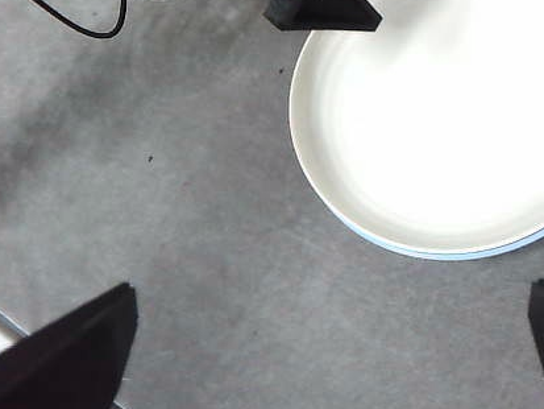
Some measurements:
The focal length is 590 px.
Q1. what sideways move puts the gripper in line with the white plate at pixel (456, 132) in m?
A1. right by 0.078

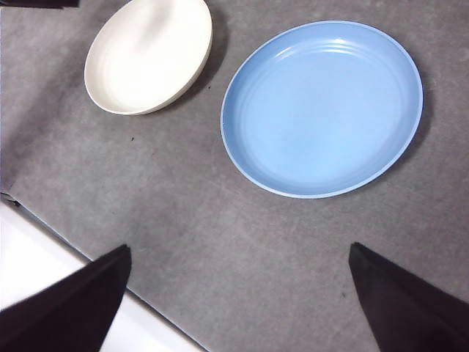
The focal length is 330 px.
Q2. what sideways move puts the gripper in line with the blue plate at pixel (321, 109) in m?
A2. right by 0.086

